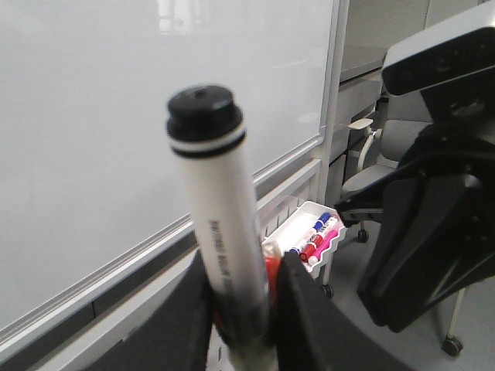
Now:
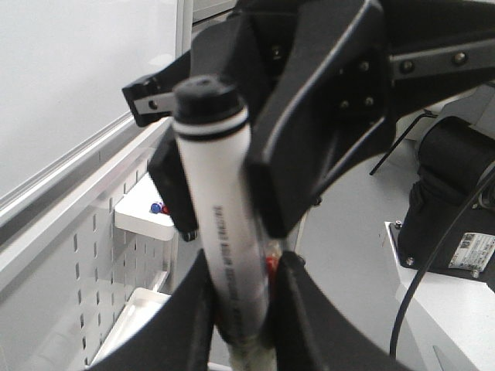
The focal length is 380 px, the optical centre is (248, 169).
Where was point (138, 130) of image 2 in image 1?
[280, 179]
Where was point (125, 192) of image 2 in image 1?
[267, 235]
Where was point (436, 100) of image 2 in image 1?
moved
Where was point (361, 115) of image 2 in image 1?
moved
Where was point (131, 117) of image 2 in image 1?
[277, 165]
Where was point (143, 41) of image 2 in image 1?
[293, 100]
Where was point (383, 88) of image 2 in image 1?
moved
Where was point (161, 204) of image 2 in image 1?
[297, 251]
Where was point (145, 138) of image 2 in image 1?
[287, 187]
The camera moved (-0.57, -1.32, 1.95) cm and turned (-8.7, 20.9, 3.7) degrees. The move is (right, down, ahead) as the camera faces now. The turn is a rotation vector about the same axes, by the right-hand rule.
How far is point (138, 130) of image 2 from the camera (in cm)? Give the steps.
Match in image 1: (280, 179)
Lens distortion: small
Corrected for the turn = (280, 179) rotated by (8.7, -20.9, -3.7) degrees = (137, 122)
Parallax in y = 122 − 130 = -8 px, too small to triangulate
Depth ≈ 54.4 cm
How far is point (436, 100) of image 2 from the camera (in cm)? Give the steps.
Match in image 1: it moved, so can't triangulate
Depth ≈ 13.3 cm
